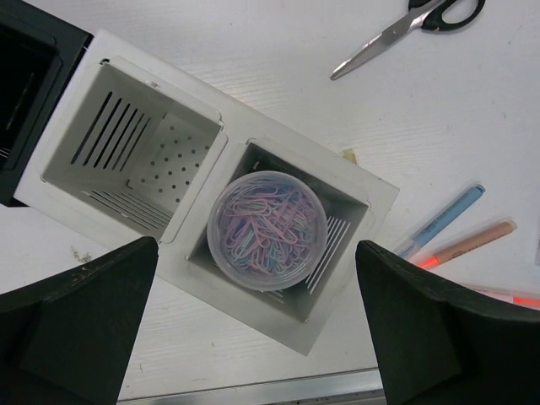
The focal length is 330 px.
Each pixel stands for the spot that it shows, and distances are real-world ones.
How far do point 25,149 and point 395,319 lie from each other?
0.650 ft

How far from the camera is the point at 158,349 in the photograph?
30.9cm

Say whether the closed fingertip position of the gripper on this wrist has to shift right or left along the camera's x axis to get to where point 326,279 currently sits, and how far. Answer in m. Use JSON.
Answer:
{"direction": "right", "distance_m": 0.038}

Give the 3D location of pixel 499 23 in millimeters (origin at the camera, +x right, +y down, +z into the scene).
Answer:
(217, -172, 304)

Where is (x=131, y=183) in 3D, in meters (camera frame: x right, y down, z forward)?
(-0.116, -0.021, 0.281)

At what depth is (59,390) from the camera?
0.268ft

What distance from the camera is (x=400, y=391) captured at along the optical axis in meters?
0.100

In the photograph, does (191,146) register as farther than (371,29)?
No

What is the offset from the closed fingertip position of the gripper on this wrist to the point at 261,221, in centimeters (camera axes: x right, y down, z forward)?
(0.3, -1.0, 2.6)

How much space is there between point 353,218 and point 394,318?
8.6 cm

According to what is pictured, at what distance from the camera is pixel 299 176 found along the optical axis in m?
0.187

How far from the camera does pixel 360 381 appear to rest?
0.312 metres

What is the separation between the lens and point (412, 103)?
0.306m

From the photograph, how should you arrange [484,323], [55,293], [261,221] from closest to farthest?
[484,323], [55,293], [261,221]

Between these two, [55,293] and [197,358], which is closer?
[55,293]

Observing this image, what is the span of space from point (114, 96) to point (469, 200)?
30.3 cm

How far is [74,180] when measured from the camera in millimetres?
204

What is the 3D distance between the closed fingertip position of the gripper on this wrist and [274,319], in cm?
5.4

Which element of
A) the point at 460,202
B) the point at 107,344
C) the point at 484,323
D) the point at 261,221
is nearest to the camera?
the point at 484,323

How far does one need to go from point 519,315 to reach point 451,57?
314 mm

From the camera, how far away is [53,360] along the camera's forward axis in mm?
79

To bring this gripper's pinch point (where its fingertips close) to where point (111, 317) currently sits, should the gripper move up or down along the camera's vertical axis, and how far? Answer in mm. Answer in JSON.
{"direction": "down", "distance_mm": 19}

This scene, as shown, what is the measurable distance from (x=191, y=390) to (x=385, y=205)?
0.258 meters

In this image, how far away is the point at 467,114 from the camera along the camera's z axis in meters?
0.306

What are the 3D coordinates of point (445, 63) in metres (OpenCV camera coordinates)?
(0.168, -0.135, 0.305)

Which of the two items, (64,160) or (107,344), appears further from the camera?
(64,160)

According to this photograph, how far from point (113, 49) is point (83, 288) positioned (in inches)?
5.55
